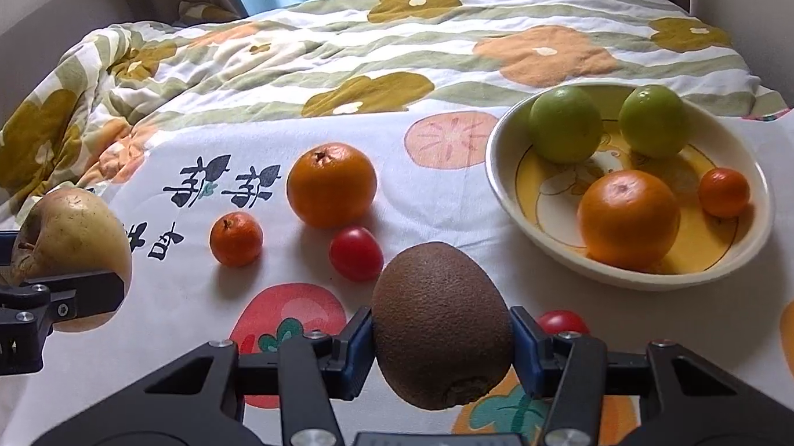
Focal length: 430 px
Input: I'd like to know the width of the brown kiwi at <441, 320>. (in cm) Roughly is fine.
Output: about 4 cm
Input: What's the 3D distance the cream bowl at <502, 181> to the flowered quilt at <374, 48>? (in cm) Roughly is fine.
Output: about 78 cm
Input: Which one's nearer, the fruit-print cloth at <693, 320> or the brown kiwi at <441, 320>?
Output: the brown kiwi
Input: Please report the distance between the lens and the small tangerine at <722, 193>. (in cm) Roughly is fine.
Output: about 23 cm
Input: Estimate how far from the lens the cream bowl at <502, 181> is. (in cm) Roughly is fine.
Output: about 27 cm
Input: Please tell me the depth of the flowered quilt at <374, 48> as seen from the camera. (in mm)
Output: about 935 mm
